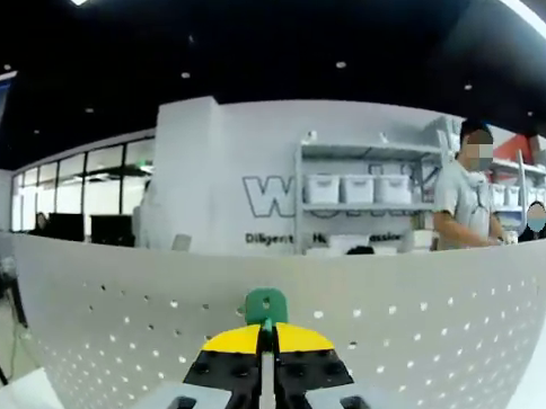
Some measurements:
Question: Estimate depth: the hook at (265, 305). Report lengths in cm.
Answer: 13cm

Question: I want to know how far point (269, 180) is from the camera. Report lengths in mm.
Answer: 2669mm

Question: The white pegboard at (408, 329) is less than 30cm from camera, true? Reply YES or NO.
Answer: YES

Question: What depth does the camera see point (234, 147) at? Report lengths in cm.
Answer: 273cm

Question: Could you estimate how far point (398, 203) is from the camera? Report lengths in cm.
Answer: 193cm

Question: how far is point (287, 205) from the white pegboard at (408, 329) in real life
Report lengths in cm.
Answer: 250cm

